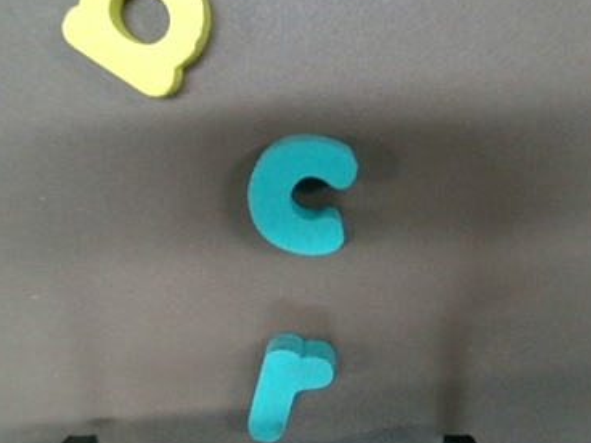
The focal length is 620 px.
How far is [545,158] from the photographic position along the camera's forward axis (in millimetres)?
132

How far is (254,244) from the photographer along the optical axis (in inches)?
5.53

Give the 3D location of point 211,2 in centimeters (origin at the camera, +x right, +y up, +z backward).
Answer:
(-1.7, 4.4, -12.6)

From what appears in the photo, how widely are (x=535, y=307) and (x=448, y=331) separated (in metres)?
0.02

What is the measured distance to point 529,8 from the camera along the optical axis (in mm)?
124

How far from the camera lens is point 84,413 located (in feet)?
0.51

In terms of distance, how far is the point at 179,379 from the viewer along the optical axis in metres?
0.15

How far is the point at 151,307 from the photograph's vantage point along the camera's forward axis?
14.6 centimetres

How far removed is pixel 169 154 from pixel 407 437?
0.293ft

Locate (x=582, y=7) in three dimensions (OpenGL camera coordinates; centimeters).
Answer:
(5.8, 4.3, -12.3)

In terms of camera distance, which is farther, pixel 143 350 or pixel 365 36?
pixel 143 350

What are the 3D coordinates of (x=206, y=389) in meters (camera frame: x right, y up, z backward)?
(-0.022, -0.041, -0.152)

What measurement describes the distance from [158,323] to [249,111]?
0.05 meters

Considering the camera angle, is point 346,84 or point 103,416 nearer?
point 346,84

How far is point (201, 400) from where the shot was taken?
0.500 ft

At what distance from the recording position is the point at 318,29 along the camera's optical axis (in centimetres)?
12.7

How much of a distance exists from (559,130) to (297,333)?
0.07 m

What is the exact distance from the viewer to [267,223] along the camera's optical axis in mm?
131

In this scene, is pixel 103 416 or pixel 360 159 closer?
pixel 360 159

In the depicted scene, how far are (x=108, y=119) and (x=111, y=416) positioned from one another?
73 millimetres
